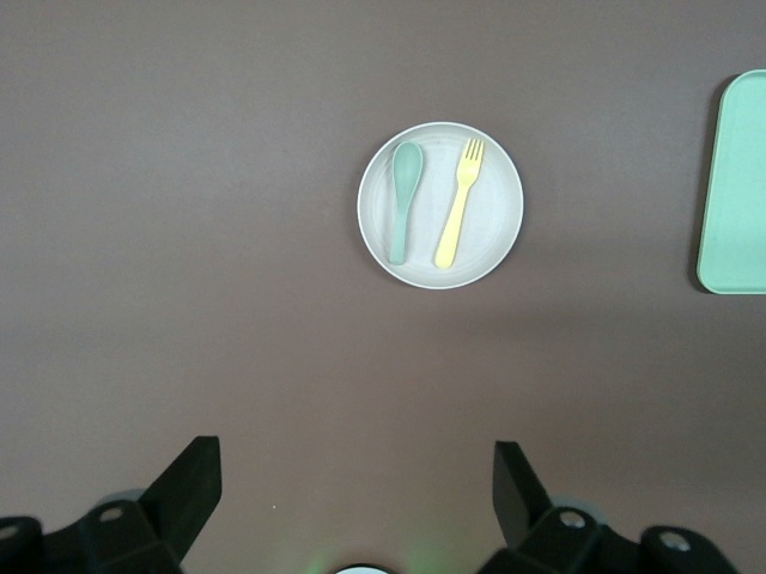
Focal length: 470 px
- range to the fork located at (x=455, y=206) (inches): 23
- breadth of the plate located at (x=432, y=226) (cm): 20
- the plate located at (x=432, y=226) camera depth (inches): 23
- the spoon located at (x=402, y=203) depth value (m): 0.57
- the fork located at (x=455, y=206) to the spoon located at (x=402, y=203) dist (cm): 7
